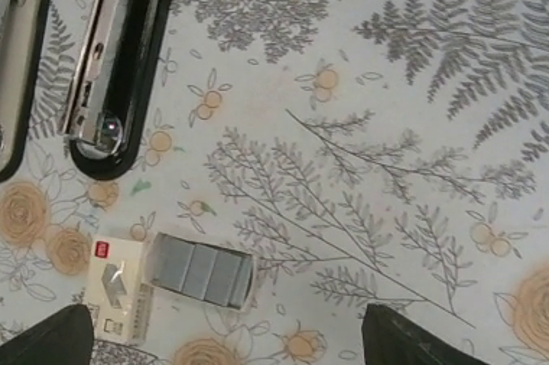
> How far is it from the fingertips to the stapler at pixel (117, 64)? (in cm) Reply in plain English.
The stapler at pixel (117, 64) is 19.9 cm away.
